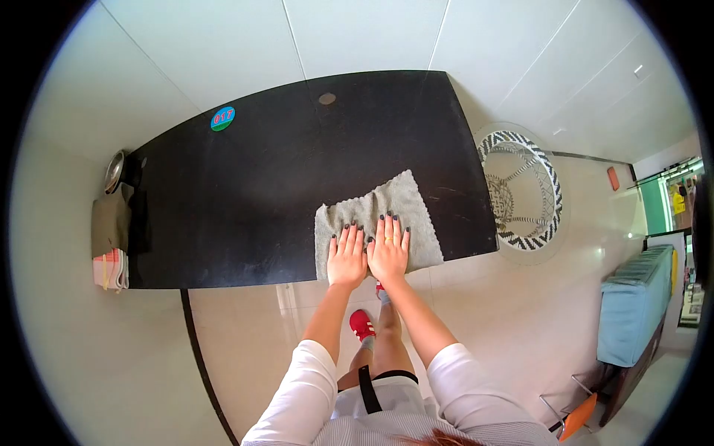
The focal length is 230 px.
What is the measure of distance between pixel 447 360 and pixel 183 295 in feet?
5.20

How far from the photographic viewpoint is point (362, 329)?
1.15 metres

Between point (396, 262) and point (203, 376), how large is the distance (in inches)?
65.13

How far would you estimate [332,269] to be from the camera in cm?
49.6

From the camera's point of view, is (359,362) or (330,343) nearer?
(330,343)

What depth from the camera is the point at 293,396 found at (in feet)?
0.74

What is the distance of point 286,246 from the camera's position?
531 millimetres

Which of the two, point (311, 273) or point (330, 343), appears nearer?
point (330, 343)

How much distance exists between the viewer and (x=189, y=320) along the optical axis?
114.7cm

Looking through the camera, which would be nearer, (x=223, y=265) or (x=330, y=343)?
(x=330, y=343)

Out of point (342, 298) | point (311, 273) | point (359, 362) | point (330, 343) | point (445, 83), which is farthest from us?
point (359, 362)

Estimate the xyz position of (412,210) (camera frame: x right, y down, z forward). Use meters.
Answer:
(0.122, -0.052, 0.536)

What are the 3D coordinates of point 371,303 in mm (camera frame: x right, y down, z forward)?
(59, 420, 1308)

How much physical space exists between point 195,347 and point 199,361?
0.351ft

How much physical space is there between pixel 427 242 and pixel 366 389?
40.0 centimetres

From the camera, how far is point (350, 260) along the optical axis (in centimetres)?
49.3

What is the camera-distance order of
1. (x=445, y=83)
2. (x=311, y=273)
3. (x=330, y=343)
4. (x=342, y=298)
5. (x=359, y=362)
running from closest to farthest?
(x=330, y=343) → (x=342, y=298) → (x=311, y=273) → (x=445, y=83) → (x=359, y=362)

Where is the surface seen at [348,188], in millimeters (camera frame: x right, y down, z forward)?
(-30, -105, 544)

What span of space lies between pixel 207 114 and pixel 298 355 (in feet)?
2.58

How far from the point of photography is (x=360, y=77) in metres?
0.60

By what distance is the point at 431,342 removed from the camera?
319mm

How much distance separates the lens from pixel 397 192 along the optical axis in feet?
1.77

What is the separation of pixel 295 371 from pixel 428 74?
0.84m
